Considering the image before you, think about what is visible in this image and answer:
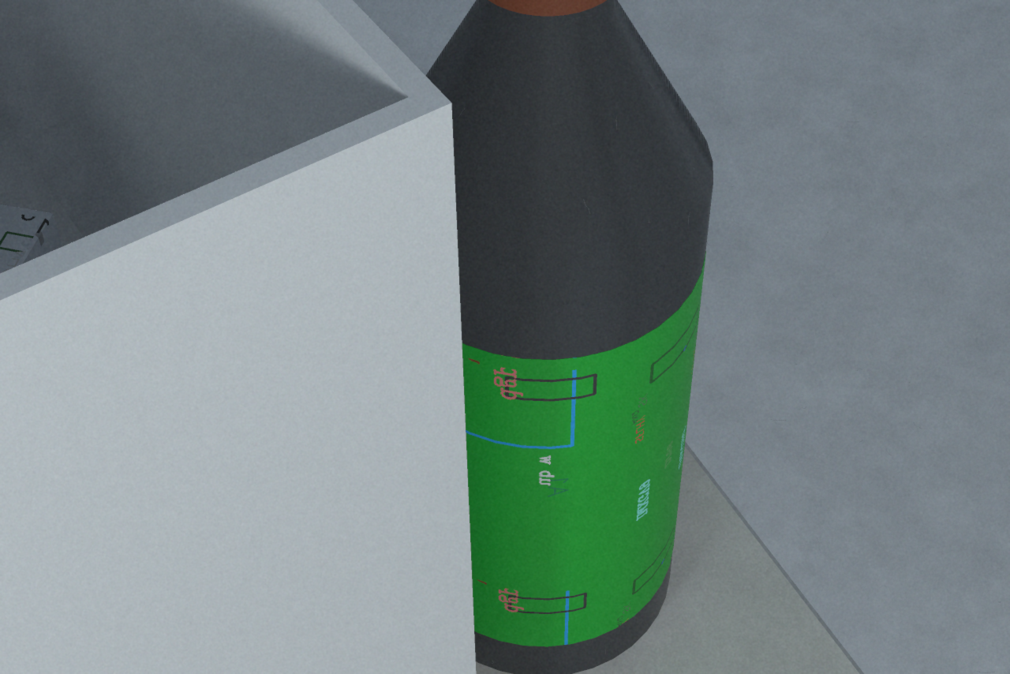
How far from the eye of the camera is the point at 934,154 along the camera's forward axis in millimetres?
1728

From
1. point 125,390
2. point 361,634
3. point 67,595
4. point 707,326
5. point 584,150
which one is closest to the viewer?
point 125,390

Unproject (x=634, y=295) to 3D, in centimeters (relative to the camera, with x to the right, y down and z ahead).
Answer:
(2.6, -0.8, 34.9)

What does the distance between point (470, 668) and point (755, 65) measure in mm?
1495

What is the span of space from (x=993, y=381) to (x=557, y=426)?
123.6cm

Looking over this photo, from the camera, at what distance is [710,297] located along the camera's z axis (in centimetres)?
160.5

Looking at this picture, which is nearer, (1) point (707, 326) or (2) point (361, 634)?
(2) point (361, 634)

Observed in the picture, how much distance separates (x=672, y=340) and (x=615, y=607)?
93 millimetres

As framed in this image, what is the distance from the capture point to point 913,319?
5.201 feet

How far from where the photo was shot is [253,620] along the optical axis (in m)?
0.329

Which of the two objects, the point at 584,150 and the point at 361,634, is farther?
the point at 361,634

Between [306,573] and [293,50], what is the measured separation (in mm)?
97

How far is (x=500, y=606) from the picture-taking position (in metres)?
0.429

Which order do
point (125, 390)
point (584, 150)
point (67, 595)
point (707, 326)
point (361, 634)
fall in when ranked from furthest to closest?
1. point (707, 326)
2. point (361, 634)
3. point (584, 150)
4. point (67, 595)
5. point (125, 390)

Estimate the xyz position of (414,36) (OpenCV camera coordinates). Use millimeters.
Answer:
(-96, -318, 1856)

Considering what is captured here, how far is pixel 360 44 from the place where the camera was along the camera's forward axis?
276 mm

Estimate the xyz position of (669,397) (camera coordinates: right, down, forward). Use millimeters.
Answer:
(36, 13, 386)

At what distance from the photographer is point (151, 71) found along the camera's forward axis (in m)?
0.394

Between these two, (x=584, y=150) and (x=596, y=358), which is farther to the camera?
(x=596, y=358)

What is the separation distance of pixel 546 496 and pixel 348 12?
0.145 metres

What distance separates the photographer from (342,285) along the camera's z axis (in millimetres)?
280

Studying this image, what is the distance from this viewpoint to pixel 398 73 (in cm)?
27.2

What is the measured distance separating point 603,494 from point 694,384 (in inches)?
45.30
